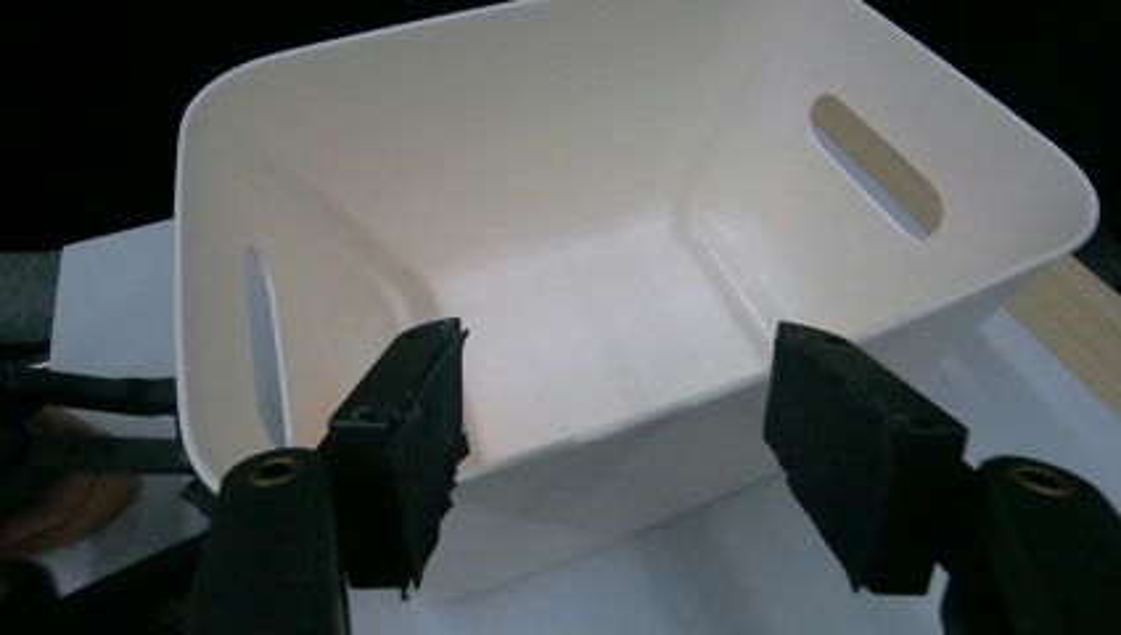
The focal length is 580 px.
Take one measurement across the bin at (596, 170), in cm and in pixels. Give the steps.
Real span ≈ 26.1 cm
Edges: (177, 368), (1071, 162)
Apparent span = √((1071 - 177)² + (368 - 162)²) = 917 px
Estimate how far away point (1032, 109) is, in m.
1.044
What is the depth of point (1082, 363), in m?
0.329
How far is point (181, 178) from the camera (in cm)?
17.3
